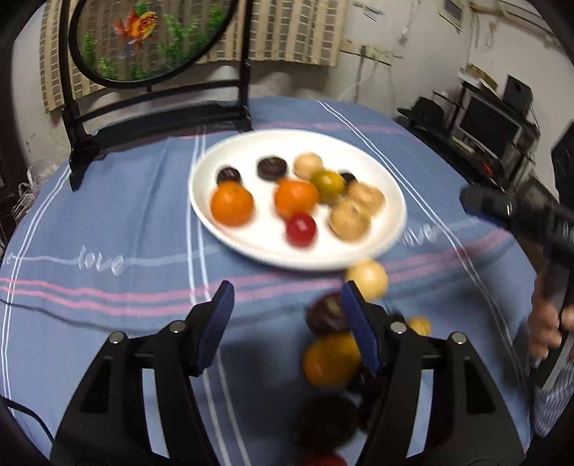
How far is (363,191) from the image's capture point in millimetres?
233

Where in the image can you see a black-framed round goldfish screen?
[144,36]

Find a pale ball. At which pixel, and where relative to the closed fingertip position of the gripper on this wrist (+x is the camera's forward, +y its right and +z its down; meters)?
(368, 280), offset (0.037, 0.066, 0.008)

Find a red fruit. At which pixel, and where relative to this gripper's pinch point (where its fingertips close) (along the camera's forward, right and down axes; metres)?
(301, 229), offset (0.062, 0.013, -0.032)

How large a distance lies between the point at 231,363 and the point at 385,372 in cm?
11.8

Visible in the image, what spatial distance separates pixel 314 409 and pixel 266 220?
0.181m

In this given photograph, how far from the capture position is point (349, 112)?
1.622 ft

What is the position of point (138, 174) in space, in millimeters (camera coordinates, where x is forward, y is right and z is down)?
(270, -223, -80)

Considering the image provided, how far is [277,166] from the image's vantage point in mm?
269

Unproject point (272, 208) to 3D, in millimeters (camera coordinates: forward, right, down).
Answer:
(243, -16, -20)

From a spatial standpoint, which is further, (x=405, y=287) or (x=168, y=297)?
(x=405, y=287)

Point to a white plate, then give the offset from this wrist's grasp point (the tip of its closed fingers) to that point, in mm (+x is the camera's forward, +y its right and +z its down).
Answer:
(201, 201), offset (80, -86, -61)

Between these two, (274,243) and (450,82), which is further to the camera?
(450,82)

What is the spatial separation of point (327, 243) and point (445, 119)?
1.457 metres

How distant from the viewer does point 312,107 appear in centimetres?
48.3

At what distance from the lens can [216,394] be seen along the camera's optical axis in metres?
0.118

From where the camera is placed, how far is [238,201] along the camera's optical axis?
0.652ft

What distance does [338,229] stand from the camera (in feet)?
0.686

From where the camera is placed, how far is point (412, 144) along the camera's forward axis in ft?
1.375

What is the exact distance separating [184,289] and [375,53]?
4.302 feet

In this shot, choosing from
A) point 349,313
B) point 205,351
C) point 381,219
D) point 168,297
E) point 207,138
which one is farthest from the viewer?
point 207,138
